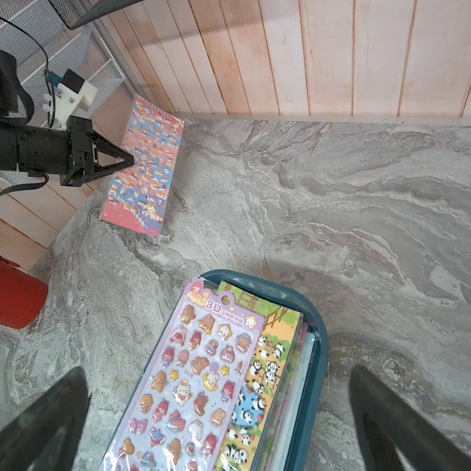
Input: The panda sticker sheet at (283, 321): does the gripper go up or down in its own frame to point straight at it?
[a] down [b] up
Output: [a]
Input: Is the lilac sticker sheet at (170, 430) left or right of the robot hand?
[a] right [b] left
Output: [b]
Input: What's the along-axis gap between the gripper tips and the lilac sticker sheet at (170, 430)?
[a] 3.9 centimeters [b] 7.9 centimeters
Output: [b]
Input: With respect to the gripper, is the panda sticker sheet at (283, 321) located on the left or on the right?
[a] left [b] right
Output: [b]
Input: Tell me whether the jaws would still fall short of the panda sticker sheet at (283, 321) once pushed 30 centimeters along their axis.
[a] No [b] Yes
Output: [a]
